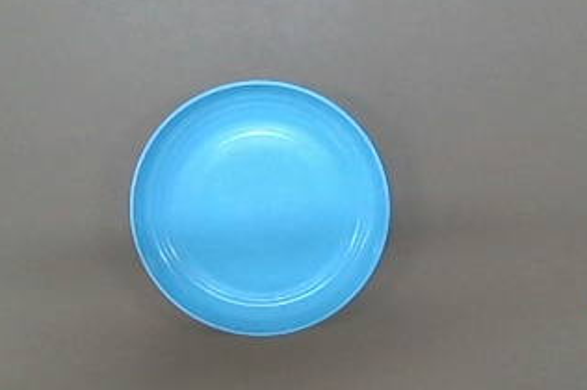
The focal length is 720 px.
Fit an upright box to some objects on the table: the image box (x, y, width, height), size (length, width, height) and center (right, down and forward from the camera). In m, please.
- blue plate: [130, 82, 260, 254], [0.193, 0.191, 0.019], [-0.026, 0.011, 0.562] m

